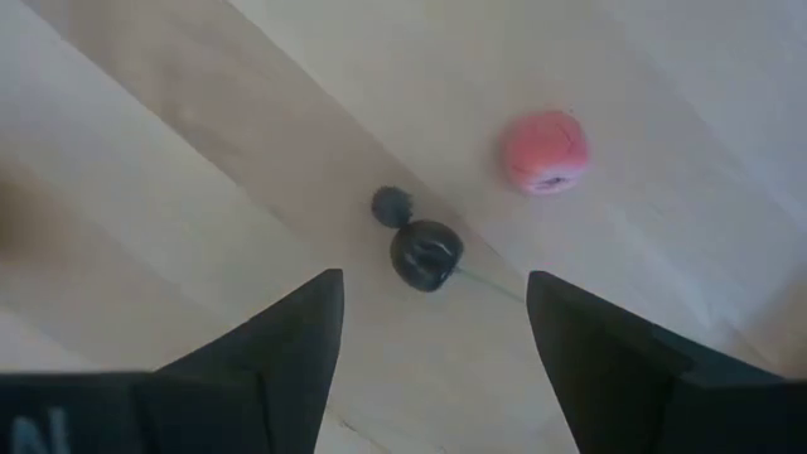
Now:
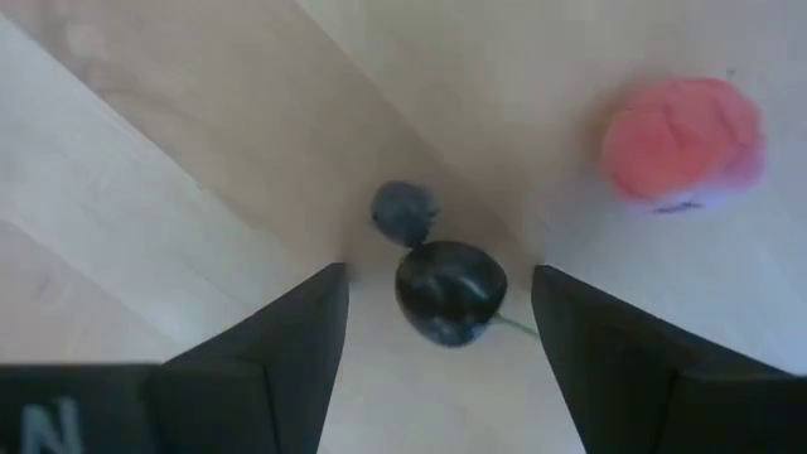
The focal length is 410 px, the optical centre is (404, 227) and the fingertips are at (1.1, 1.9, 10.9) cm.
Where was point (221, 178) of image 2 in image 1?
[269, 193]
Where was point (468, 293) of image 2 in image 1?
[441, 252]
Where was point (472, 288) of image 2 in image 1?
[443, 248]
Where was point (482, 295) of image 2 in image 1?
[449, 253]
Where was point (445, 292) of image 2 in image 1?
[426, 253]
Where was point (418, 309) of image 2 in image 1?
[406, 267]
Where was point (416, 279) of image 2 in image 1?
[405, 247]
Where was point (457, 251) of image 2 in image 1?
[431, 226]
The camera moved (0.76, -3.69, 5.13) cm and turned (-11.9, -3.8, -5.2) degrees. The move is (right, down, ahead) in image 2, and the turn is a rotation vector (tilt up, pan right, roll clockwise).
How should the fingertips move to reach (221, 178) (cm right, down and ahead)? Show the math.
Same point in image 1: (269, 193)
Lens distortion: small
Without the rotation = (269, 193) rotated by (11.9, 3.8, 5.2) degrees = (301, 95)
Shift in y = 95 - 178 = -83 px
Pixels from centre = 95 - 227 = -132 px
Depth = (focal length * move down - pixels from centre * move ahead) / shift = (410 * (-3.69) - (-132) * 5.13) / (-83) = (-1512.9 - (-677.16)) / (-83) = -835.74 / (-83) = 10.1 cm
Right of the camera = (x - centre x) * depth / focal length = (221 - 404) * 10.1 / 410 = -4.5 cm
Down from the camera = (y - centre y) * depth / focal length = (178 - 227) * 10.1 / 410 = -1.2 cm
From the fingertips = (right, down, depth) - fingertips = (-4.5, -1.2, 10.1) - (1.1, 1.9, 10.9) = (-5.6, -3.1, -0.8) cm
If I closed now, would that point be between the fingertips? no
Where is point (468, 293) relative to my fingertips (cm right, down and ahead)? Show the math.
Same point in image 1: (441, 252)
Lens distortion: small
Without the rotation = (441, 252) rotated by (11.9, 3.8, 5.2) degrees = (471, 171)
Shift in y = 171 - 293 = -122 px
Pixels from centre = 171 - 227 = -56 px
Depth = (focal length * move down - pixels from centre * move ahead) / shift = (410 * (-3.69) - (-56) * 5.13) / (-122) = (-1512.9 - (-287.28)) / (-122) = -1225.62 / (-122) = 10.0 cm
Right of the camera = (x - centre x) * depth / focal length = (468 - 404) * 10.0 / 410 = 1.6 cm
Down from the camera = (y - centre y) * depth / focal length = (293 - 227) * 10.0 / 410 = 1.6 cm
From the fingertips = (right, down, depth) - fingertips = (1.6, 1.6, 10.0) - (1.1, 1.9, 10.9) = (0.5, -0.3, -0.9) cm
If I closed now, would that point be between the fingertips? yes
